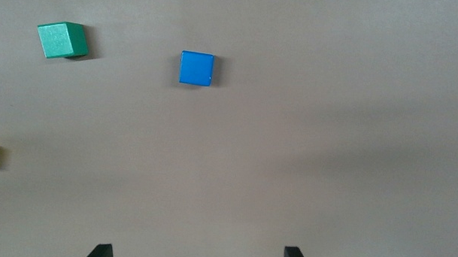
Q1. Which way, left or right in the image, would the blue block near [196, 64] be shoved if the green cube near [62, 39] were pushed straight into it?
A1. right

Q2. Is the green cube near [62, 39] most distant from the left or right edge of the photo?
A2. right

